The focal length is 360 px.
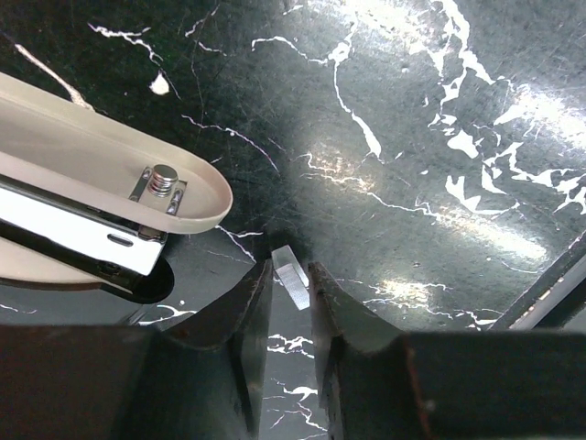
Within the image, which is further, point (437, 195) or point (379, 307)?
point (379, 307)

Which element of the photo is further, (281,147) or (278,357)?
(278,357)

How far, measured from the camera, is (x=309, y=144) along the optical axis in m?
0.128

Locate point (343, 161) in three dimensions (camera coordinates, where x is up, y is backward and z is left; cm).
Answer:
(2.3, -13.4, -1.9)

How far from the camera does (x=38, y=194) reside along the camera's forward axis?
101 mm

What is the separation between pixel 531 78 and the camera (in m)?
0.126

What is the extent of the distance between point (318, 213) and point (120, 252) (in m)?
0.073

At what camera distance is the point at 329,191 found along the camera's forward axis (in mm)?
139

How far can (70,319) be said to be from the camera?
0.123 m

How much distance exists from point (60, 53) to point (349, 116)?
0.091 meters

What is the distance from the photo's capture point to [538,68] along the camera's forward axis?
125 millimetres

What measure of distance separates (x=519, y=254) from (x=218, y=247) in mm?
143

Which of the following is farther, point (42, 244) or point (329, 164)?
point (329, 164)

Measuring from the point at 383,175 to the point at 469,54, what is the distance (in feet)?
0.163

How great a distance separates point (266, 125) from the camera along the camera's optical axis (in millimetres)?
123

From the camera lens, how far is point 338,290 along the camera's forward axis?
0.356ft

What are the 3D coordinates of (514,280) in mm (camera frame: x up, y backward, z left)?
(-29, -181, -113)
